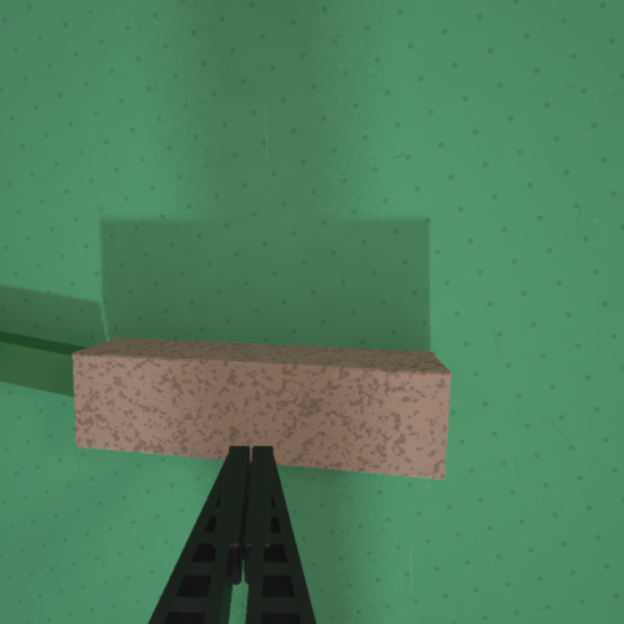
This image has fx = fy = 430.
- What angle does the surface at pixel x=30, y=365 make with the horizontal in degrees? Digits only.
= 0
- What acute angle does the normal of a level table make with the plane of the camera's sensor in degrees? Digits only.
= 82
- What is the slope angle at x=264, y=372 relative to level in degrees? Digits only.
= 1
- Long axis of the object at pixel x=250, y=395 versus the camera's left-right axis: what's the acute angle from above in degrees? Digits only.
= 1
